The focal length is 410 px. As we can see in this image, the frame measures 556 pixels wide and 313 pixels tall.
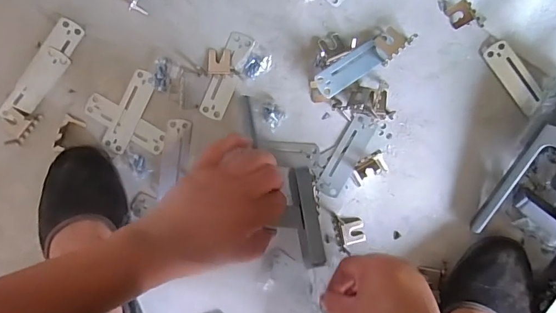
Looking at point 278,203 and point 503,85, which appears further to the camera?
point 503,85

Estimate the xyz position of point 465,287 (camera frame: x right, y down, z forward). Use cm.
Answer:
(19.8, 13.7, 43.3)

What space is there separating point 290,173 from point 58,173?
0.242m

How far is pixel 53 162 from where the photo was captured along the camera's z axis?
17.81 inches

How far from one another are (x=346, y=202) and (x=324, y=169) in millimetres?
46

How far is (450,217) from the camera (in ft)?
1.490

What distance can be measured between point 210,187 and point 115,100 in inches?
7.27

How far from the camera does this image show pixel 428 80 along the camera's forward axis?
42.9cm

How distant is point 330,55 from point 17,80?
1.108 feet

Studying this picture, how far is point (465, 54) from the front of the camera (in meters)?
0.420

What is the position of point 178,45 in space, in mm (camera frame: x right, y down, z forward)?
(-105, -119, 438)

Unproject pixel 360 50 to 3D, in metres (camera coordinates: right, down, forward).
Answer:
(0.087, -0.111, 0.418)

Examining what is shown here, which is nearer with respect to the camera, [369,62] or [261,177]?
[261,177]

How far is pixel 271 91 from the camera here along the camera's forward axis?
441 millimetres

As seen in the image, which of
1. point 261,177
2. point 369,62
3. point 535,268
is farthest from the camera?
point 535,268

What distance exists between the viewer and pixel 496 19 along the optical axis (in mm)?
409

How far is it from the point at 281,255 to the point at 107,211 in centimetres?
19.1

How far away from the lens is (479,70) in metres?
0.421

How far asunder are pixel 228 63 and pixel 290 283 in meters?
0.249

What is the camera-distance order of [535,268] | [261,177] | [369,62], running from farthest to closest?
[535,268] > [369,62] > [261,177]

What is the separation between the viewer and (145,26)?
1.434 ft

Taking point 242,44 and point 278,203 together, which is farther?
point 242,44

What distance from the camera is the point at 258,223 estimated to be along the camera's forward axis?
0.365 meters
